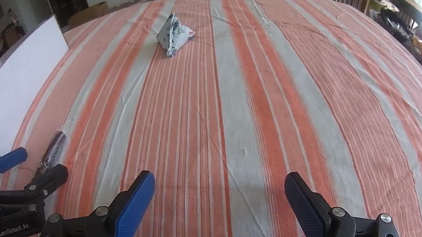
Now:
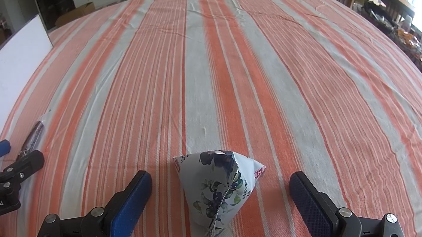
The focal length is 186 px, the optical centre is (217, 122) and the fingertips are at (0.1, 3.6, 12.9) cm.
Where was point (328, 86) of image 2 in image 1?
[355, 105]
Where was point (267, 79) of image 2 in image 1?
[300, 97]
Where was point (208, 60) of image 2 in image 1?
[241, 74]
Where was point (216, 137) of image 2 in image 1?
[256, 158]
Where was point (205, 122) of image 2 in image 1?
[245, 142]
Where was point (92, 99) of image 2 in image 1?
[120, 110]
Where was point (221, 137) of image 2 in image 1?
[261, 158]
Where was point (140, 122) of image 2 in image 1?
[177, 140]
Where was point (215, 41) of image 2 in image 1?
[246, 53]
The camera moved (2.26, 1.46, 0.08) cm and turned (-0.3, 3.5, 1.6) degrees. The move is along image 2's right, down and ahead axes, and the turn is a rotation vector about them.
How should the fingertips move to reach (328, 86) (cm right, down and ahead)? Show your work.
Match in image 1: (355, 105)
Lens distortion: too large to triangulate
Estimated depth ≈ 16.8 cm
Right of the camera ≈ 11.6 cm
Down from the camera ≈ -3.8 cm
Offset = (right, down, depth) − fingertips = (11.6, -3.8, 16.8) − (0.1, 3.6, 12.9) = (11.5, -7.4, 3.9) cm
Between the fingers? no
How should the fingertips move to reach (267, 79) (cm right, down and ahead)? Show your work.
Match in image 1: (300, 97)
Lens distortion: too large to triangulate
Estimated depth ≈ 17.3 cm
Right of the camera ≈ 4.9 cm
Down from the camera ≈ -4.2 cm
Offset = (right, down, depth) − fingertips = (4.9, -4.2, 17.3) − (0.1, 3.6, 12.9) = (4.8, -7.8, 4.4) cm
Between the fingers? no
